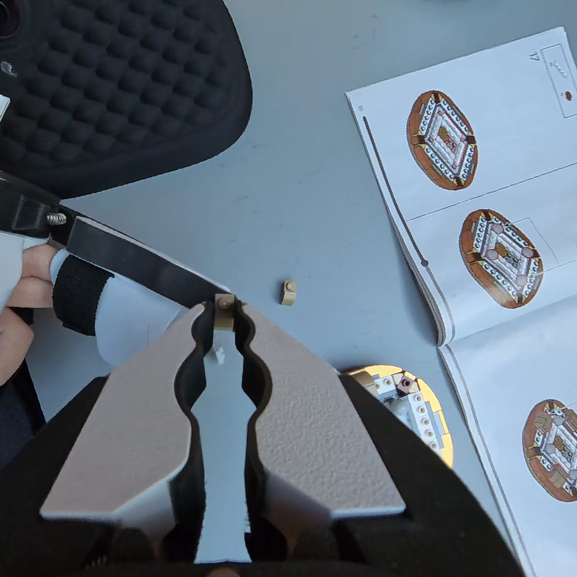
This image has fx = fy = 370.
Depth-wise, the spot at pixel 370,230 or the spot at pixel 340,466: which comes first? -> the spot at pixel 340,466
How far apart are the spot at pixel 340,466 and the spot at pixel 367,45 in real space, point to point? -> approximately 0.316 m
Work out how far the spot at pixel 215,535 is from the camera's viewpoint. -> approximately 0.220 m
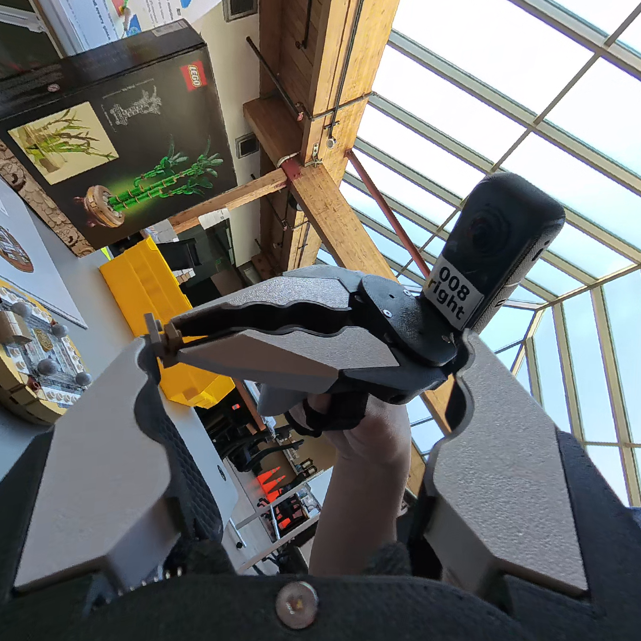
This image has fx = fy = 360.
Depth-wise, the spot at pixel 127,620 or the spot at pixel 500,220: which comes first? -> the spot at pixel 127,620
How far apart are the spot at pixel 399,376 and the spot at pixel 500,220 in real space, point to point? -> approximately 0.090 m
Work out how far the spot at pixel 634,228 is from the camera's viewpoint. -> approximately 4.813 m
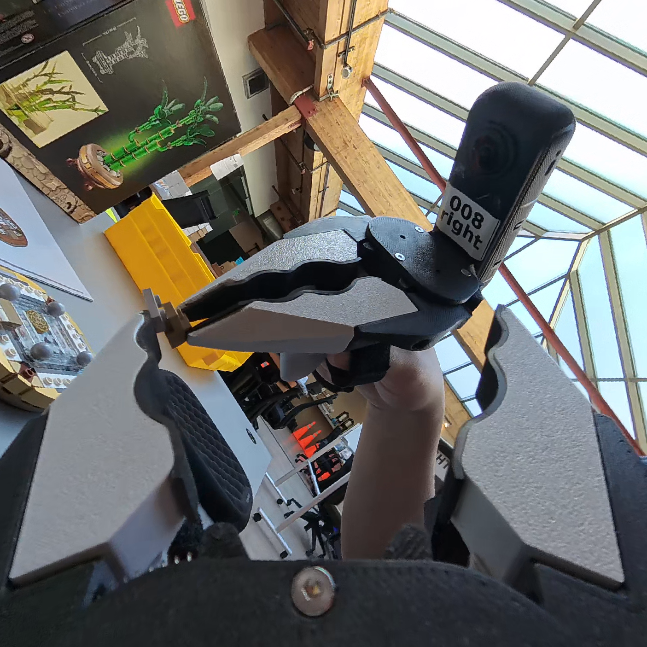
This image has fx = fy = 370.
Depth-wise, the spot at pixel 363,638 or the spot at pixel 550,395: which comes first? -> the spot at pixel 363,638
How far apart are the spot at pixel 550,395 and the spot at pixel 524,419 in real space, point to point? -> approximately 0.012 m
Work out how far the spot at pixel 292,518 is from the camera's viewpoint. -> approximately 2.806 m
